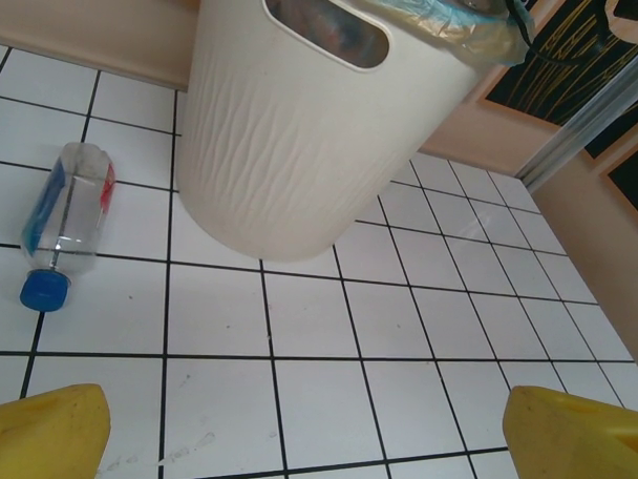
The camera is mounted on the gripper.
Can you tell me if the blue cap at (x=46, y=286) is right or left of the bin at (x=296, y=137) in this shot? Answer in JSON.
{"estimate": "left"}

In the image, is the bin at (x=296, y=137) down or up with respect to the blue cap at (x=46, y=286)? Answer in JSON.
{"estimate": "up"}

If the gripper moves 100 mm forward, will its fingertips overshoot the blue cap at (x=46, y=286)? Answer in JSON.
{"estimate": false}

